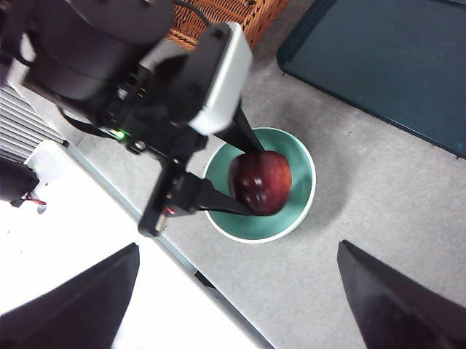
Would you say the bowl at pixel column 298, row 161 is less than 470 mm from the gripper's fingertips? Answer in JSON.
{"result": true}

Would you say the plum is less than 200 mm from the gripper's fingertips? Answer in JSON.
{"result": true}

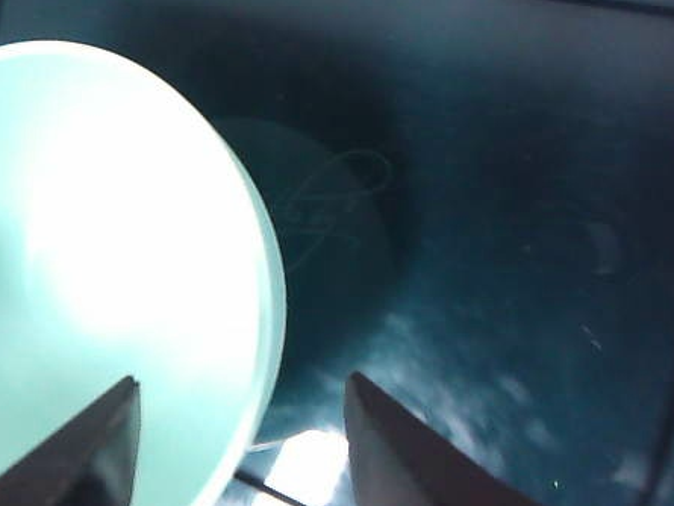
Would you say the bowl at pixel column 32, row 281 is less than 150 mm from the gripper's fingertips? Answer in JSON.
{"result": true}

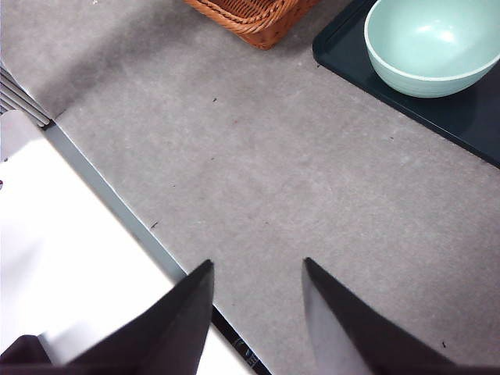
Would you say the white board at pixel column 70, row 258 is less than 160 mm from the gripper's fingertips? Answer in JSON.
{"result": false}

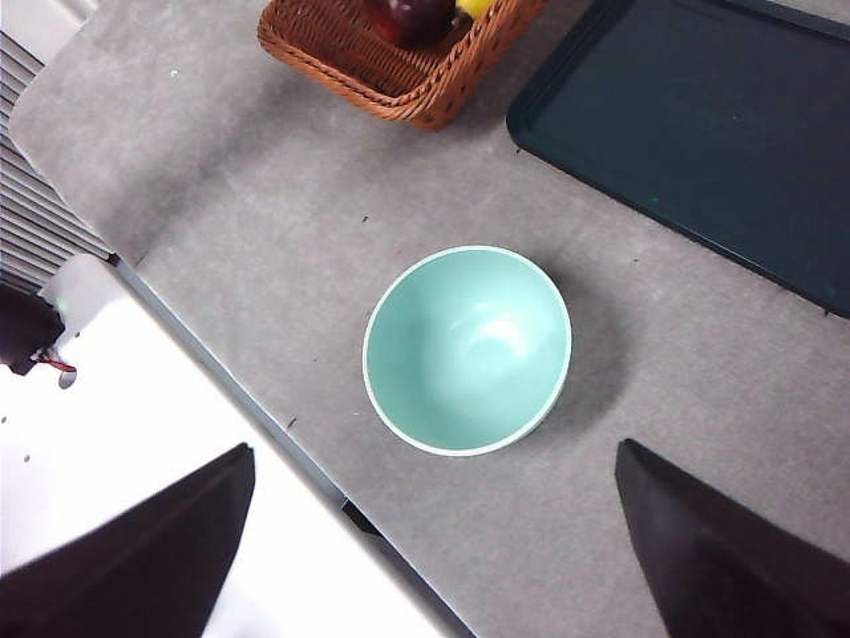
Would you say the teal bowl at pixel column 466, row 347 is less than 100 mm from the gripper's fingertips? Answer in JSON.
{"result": false}

